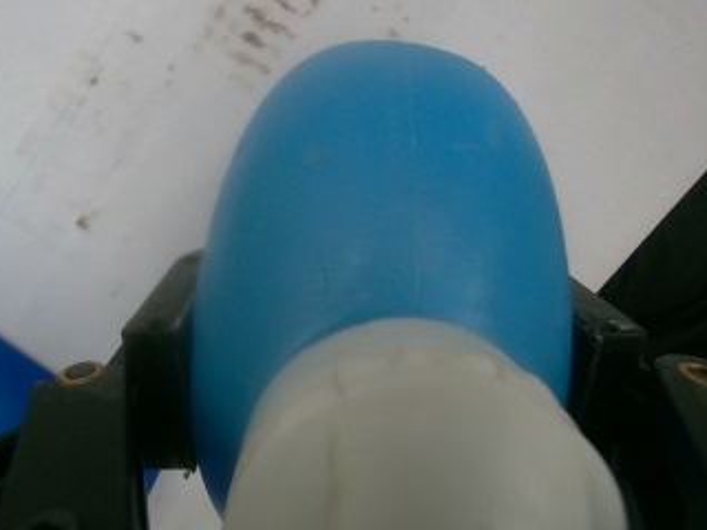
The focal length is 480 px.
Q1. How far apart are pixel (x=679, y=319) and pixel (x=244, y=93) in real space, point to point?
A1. Roughly 40.7cm.

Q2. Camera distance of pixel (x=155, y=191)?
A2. Roughly 25.3cm.

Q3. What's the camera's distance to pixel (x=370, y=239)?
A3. Roughly 7.2cm.

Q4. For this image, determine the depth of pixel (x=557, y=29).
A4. Roughly 25.9cm.

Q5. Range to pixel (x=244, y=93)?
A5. Roughly 24.8cm.

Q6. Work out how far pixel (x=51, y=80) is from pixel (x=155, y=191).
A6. Roughly 7.7cm.

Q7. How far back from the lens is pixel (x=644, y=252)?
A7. Roughly 43.3cm.

